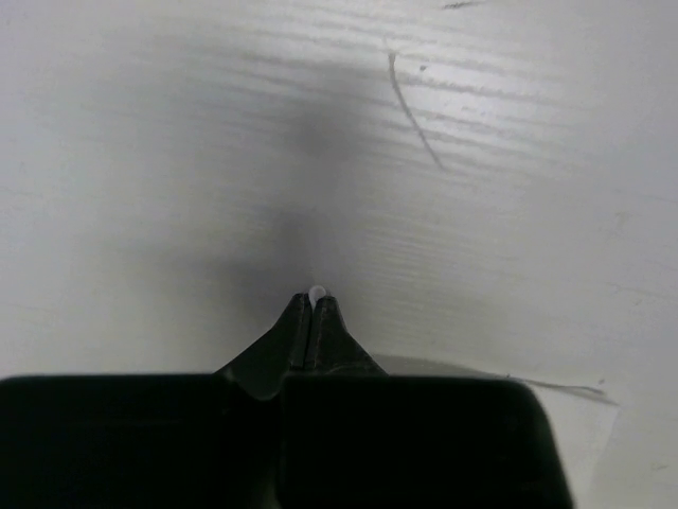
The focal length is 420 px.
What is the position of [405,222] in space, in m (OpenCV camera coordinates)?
(0.025, -0.012, 0.140)

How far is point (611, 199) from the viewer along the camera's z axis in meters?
0.135

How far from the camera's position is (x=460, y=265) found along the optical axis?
0.144 m

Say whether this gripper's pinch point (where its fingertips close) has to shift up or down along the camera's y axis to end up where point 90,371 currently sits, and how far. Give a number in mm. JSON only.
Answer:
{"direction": "down", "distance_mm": 27}

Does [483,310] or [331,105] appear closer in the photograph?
[331,105]

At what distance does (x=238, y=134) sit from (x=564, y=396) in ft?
0.507

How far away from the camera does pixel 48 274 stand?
0.148 metres

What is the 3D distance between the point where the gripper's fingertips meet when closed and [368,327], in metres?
0.021

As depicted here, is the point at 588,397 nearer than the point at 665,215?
No

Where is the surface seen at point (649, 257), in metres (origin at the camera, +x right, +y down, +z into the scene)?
(0.110, 0.000, 0.142)

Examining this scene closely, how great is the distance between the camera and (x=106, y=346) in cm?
15.7

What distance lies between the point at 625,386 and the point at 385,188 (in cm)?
12.3

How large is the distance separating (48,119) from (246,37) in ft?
0.225

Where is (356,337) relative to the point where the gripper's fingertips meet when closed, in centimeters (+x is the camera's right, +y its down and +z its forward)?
(1.5, 1.3, 0.5)

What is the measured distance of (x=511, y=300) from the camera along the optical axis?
14.8 cm

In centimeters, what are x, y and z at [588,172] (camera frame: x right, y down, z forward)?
(8.3, -2.8, 13.3)

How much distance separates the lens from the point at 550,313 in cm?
15.0

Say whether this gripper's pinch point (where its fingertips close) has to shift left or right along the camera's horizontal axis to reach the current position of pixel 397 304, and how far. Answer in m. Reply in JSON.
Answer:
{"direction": "right", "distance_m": 0.029}

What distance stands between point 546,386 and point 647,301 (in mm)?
47

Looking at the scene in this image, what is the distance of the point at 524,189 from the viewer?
0.443ft

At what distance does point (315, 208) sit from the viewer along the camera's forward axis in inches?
5.45

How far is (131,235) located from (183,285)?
2.4 centimetres

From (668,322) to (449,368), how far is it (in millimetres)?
80

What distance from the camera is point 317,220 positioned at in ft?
0.459
